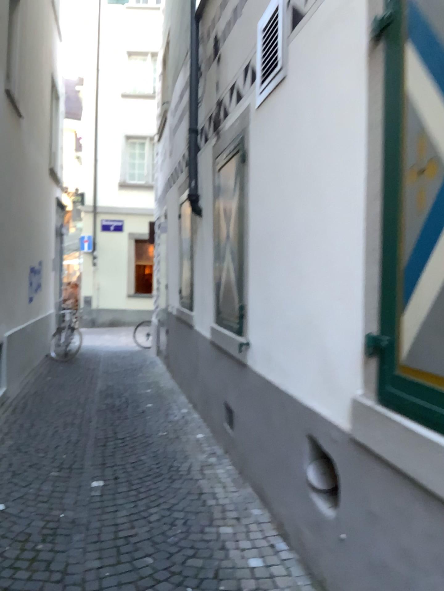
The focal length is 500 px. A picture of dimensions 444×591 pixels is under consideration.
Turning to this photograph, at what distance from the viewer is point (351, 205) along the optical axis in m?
1.98

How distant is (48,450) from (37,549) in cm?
152

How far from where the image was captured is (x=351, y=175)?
6.50 feet

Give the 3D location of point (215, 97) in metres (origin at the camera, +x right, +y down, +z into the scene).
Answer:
(-0.05, -1.75, 4.51)

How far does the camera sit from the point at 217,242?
14.8 feet

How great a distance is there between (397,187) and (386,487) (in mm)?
1017

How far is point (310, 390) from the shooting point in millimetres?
2398

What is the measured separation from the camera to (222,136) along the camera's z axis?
424 centimetres

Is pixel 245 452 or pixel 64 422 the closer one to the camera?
pixel 245 452

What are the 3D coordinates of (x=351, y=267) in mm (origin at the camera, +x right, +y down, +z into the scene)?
(522, -85, 1987)

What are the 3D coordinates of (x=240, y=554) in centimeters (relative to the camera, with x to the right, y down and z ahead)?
(10, 133, 249)

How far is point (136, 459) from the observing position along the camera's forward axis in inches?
151

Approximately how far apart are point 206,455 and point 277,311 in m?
1.62

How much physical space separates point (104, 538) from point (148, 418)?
2278mm

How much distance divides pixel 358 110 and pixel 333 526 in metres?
1.72

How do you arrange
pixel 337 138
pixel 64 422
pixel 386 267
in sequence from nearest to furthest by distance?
1. pixel 386 267
2. pixel 337 138
3. pixel 64 422

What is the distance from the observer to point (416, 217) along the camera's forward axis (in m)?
1.55

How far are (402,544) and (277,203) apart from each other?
187cm

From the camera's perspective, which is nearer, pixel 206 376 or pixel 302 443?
pixel 302 443

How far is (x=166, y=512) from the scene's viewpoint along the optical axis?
2.96m

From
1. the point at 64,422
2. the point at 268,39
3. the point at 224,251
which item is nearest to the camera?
the point at 268,39

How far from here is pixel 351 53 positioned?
198 cm

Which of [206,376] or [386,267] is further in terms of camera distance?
[206,376]
